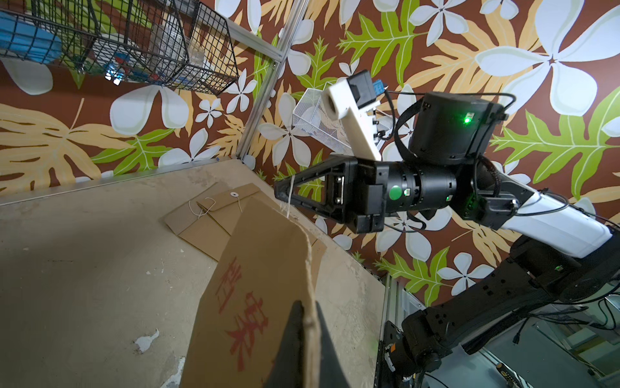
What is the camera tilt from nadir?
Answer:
Approximately 64 deg
